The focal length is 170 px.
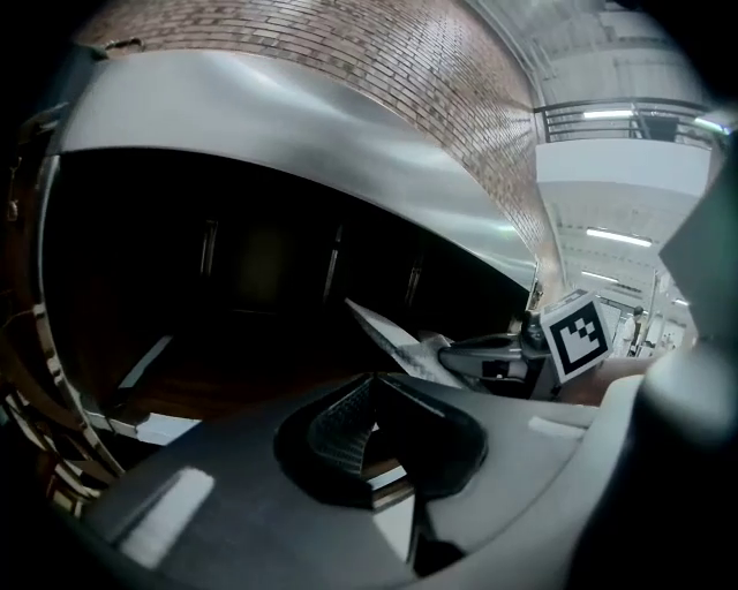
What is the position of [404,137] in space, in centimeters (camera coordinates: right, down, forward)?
(2.6, -11.5, 10.3)

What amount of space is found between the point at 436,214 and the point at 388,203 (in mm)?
50

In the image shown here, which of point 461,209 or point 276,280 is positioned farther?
point 276,280

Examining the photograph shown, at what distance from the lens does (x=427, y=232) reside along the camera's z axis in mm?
140

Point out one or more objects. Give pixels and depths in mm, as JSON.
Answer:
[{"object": "slipper", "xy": [394, 338], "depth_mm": 242}]

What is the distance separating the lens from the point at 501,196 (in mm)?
1051

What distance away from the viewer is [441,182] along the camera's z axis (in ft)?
0.424

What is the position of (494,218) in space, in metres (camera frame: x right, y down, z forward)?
(0.157, -0.092, 0.182)

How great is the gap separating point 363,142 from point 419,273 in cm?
65.1

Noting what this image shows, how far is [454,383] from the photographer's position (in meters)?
0.194

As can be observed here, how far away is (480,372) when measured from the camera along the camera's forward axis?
0.169m

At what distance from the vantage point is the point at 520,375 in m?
0.139

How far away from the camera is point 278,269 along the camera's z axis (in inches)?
18.36

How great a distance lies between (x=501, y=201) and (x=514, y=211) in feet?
1.059

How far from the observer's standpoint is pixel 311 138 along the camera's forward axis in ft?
0.257

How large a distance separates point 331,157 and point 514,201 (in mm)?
1860

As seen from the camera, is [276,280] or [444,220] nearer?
[444,220]

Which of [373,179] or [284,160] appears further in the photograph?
[373,179]
